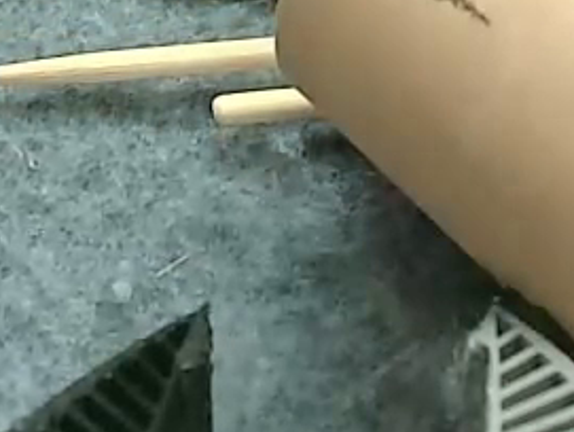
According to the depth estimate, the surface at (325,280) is 16.6 cm from the camera.
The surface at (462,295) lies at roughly 16.3 cm from the camera.
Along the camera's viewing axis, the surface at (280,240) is 16.8 cm out.
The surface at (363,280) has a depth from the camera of 16.5 cm.
